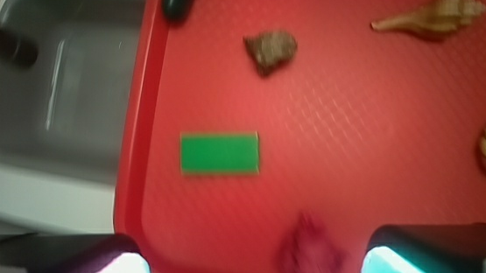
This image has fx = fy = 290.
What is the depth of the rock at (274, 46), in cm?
22.6
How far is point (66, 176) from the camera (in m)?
0.26
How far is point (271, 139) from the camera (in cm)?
23.9
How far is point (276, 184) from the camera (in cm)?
23.8
